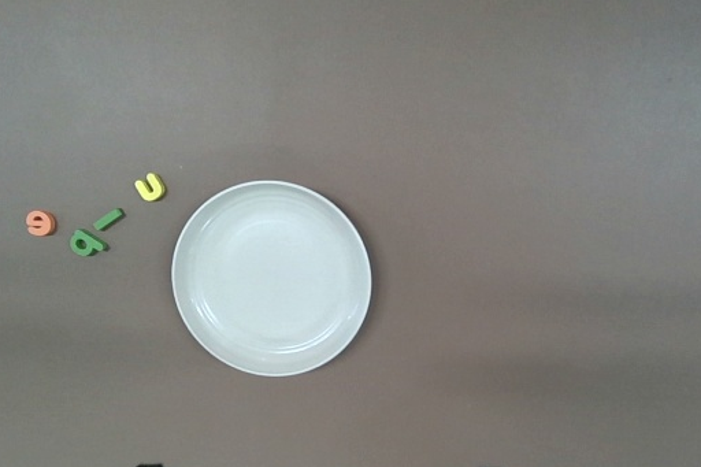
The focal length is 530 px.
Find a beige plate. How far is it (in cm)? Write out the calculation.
Pixel: (271, 277)
Opposite edges: (171, 278), (371, 278)
Apparent size = 371 - 171 = 200 px
Actual size ≈ 20.0 cm
Depth = focal length × actual size / apparent size = 530 × 20.0 / 200 = 53.0 cm
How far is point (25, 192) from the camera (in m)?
0.539
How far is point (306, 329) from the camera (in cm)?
55.5
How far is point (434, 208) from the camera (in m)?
0.528
